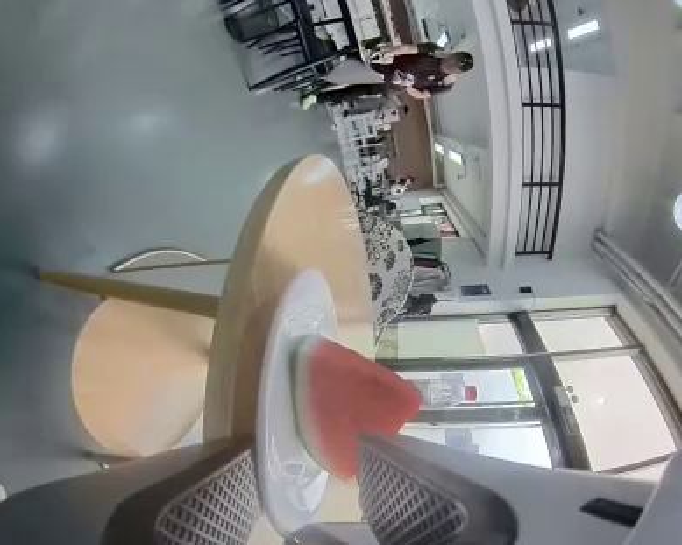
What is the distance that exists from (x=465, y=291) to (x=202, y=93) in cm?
370.0

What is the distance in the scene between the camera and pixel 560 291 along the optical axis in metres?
3.243

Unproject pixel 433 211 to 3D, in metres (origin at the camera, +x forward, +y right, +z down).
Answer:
(5.715, 2.033, -1.365)

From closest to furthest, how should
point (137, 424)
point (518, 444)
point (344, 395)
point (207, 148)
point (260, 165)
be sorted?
1. point (344, 395)
2. point (137, 424)
3. point (207, 148)
4. point (260, 165)
5. point (518, 444)

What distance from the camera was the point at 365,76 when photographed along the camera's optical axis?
1.523 metres

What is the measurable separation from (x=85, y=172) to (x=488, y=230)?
473.4 cm

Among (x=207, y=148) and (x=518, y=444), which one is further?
(x=518, y=444)

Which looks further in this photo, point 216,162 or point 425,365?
point 425,365

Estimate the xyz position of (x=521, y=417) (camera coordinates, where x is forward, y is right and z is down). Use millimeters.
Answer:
(2345, 2007, 1510)

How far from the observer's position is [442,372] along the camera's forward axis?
10.014 ft

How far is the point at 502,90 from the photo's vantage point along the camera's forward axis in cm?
305.6

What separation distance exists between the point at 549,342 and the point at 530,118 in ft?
10.247

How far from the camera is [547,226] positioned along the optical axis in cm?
383.1

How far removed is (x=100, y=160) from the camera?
571 millimetres

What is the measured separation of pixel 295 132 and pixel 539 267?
13.119 feet

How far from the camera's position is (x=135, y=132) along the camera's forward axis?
0.696m

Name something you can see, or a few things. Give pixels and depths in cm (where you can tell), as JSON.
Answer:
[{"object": "watermelon", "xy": [346, 402], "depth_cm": 12.0}, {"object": "plate", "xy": [295, 332]}]

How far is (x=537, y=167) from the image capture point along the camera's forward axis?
3.512 m
